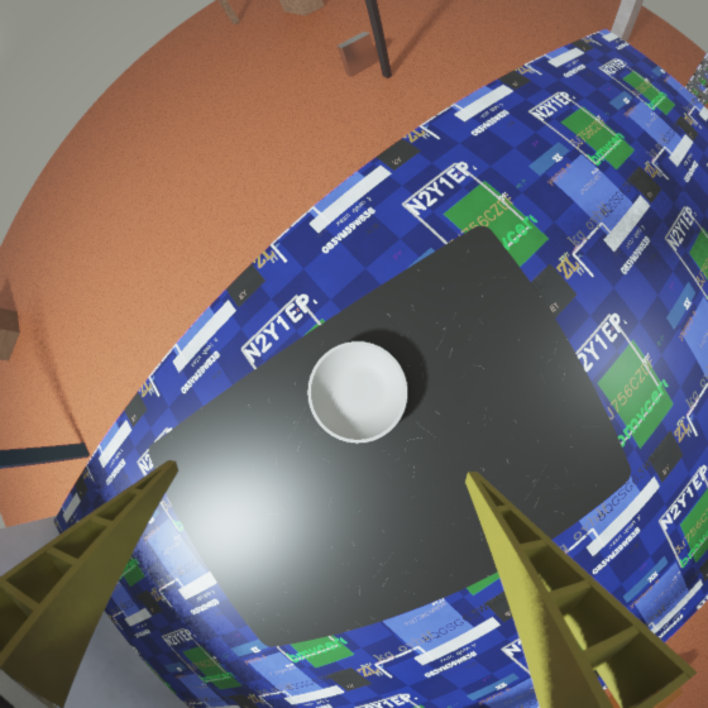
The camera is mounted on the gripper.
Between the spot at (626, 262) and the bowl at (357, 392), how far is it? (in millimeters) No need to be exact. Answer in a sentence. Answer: distance from the bowl at (357, 392) to the spot at (626, 262) is roughly 370mm
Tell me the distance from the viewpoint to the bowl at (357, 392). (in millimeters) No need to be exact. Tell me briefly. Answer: The depth at the bowl at (357, 392) is 348mm.
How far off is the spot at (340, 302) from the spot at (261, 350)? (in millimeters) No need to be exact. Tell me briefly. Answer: Straight-line distance, the spot at (261, 350) to the spot at (340, 302): 111mm.
